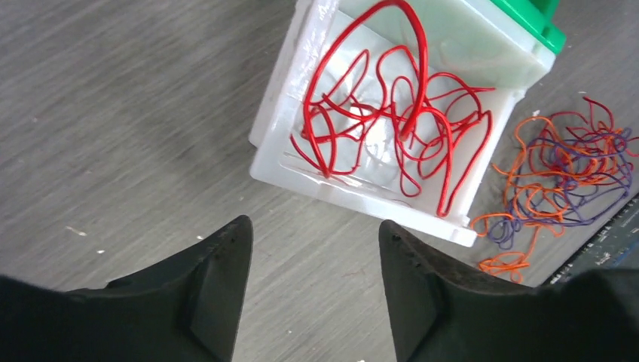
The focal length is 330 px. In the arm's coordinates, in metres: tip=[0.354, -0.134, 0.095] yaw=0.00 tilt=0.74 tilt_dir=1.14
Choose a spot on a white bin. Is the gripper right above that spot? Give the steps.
White bin: pixel (279, 113)
Where the gripper would land: (273, 186)
Gap right in the image ≈ -0.015 m
Gap up in the image ≈ 0.048 m
Image right, in the arm's axes = (cos(yaw), sin(yaw)) = (cos(0.00), sin(0.00)) = (1.000, 0.000)
Image up, in the arm's axes = (-sin(yaw), cos(yaw)) = (0.000, 1.000)
Move = gap right × image right + gap up × image up = -0.015 × (1.000, 0.000) + 0.048 × (0.000, 1.000) = (-0.015, 0.048) m
Goal = tip + move = (0.354, -0.134) + (-0.015, 0.048) = (0.339, -0.086) m
Length of the move = √((-0.015)² + 0.048²) = 0.050 m
Lined up (within 0.02 m)? 0.050 ≥ 0.02, so no
